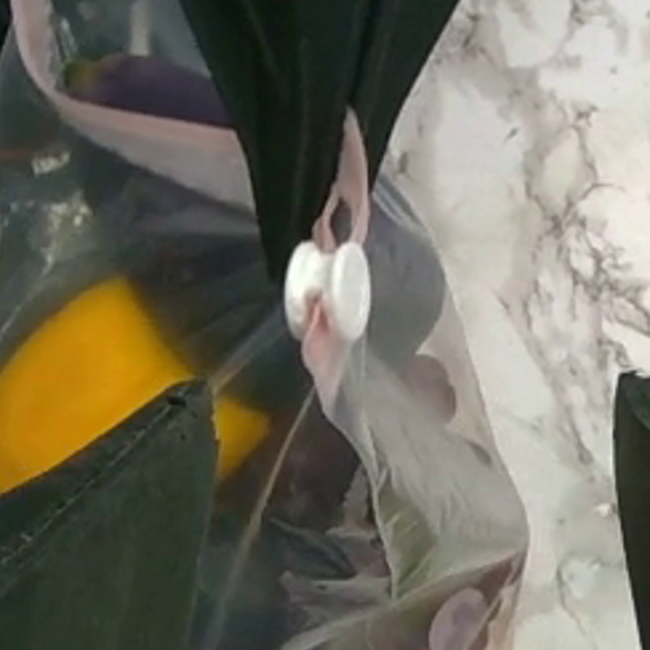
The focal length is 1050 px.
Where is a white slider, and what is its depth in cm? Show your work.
Pixel: (326, 278)
Edge pixels: (283, 293), (371, 293)
Size in the image = 371 - 283 = 88 px
Real size ~ 1.7 cm
Depth = focal length * real size / size in the image = 1050 * 1.7 / 88 = 20.3 cm
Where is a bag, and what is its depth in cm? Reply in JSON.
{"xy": [113, 83], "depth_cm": 25.9}
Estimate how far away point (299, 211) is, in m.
0.201
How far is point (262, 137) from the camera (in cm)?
21.1
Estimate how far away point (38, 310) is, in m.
0.313
